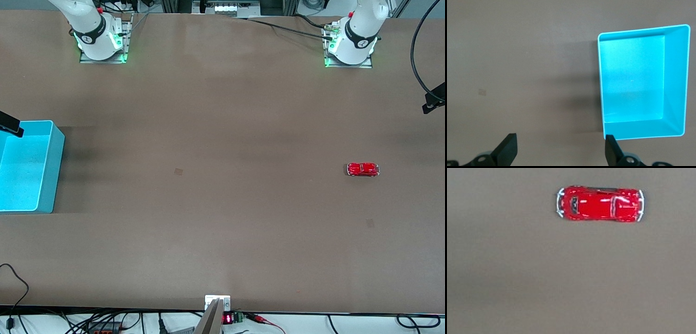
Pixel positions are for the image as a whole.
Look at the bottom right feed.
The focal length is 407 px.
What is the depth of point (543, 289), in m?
0.581
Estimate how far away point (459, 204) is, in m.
0.556
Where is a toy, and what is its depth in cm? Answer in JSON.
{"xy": [600, 204], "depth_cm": 53.7}
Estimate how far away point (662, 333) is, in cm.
60.0
